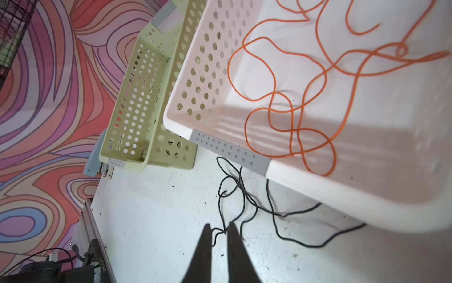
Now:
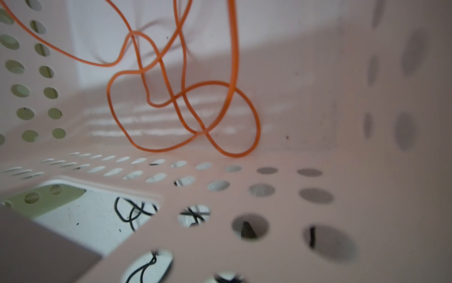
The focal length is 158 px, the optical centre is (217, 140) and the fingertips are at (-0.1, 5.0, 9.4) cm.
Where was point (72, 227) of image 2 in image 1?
[167, 187]
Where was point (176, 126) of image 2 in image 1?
[276, 145]
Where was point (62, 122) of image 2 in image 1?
[210, 117]
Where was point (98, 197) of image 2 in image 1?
[200, 175]
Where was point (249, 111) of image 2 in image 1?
[331, 154]
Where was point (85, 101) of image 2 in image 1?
[223, 111]
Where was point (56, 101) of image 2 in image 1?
[213, 106]
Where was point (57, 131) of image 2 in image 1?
[205, 122]
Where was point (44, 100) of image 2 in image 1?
[210, 103]
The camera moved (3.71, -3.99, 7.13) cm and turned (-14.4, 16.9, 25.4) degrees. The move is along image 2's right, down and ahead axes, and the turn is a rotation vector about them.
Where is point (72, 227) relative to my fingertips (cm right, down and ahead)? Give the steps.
Match in image 1: (167, 187)
Lens distortion: small
Corrected for the turn = (167, 187) rotated by (14.4, -16.9, -25.4) degrees = (135, 178)
Parallax in x = 135 - 72 = 63 px
Pixels from centre = 135 - 217 = -82 px
Depth = (focal length · move right - pixels from centre · move ahead) / parallax = (158 · 3.71 - (-82) · 7.13) / 63 = (586.18 - (-584.66)) / 63 = 1170.84 / 63 = 18.6 cm
Right of the camera ≈ -16.9 cm
Down from the camera ≈ 9.6 cm
Offset = (right, down, depth) - fingertips = (-16.9, 9.6, 18.6) - (-0.1, 5.0, 9.4) = (-16.8, 4.6, 9.2) cm
Would the fingertips close on that exact spot? no
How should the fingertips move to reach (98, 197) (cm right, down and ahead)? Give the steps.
Match in image 1: (200, 175)
Lens distortion: small
Corrected for the turn = (200, 175) rotated by (14.4, -16.9, -25.4) degrees = (162, 151)
Parallax in x = 162 - 98 = 64 px
Pixels from centre = 162 - 217 = -55 px
Depth = (focal length · move right - pixels from centre · move ahead) / parallax = (158 · 3.71 - (-55) · 7.13) / 64 = (586.18 - (-392.15)) / 64 = 978.33 / 64 = 15.3 cm
Right of the camera ≈ -11.4 cm
Down from the camera ≈ 5.1 cm
Offset = (right, down, depth) - fingertips = (-11.4, 5.1, 15.3) - (-0.1, 5.0, 9.4) = (-11.3, 0.1, 5.9) cm
Would the fingertips close on that exact spot? no
